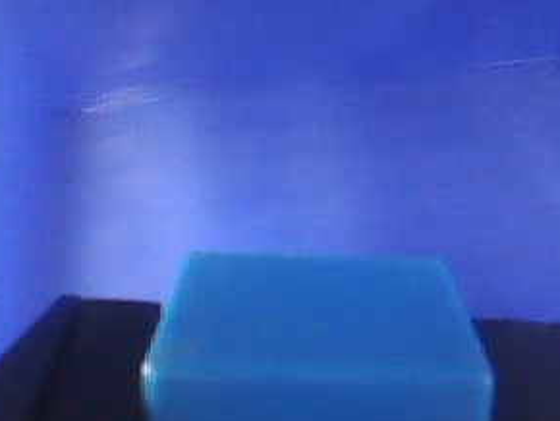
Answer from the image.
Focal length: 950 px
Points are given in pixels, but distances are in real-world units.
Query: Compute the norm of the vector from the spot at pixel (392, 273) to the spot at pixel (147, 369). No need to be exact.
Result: 3 centimetres
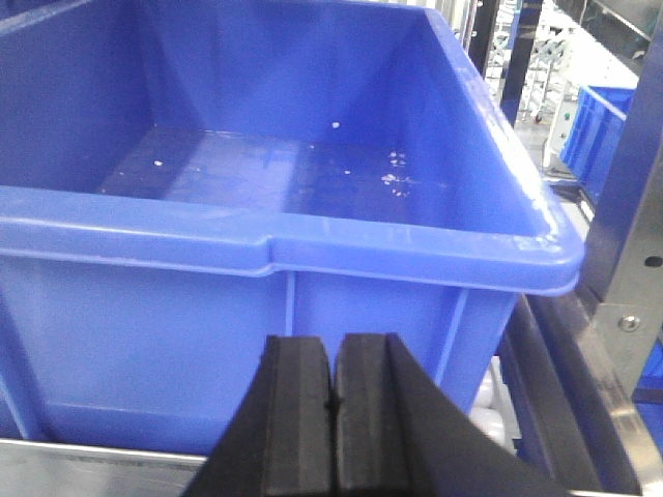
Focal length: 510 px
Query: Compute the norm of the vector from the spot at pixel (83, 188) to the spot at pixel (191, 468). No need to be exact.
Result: 31 centimetres
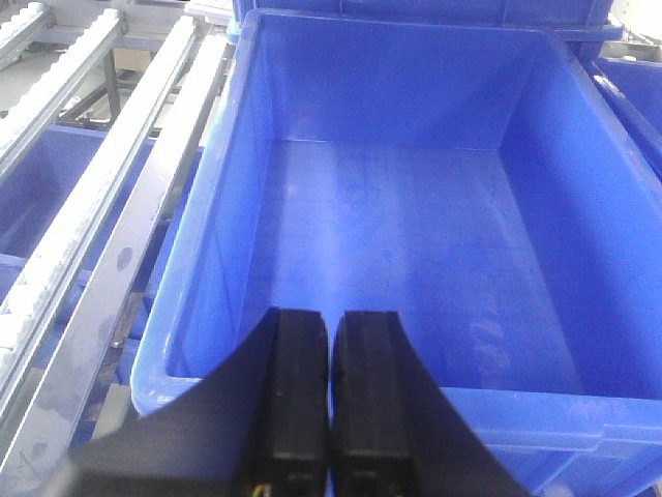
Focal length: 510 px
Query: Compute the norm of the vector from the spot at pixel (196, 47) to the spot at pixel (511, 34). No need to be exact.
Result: 63 centimetres
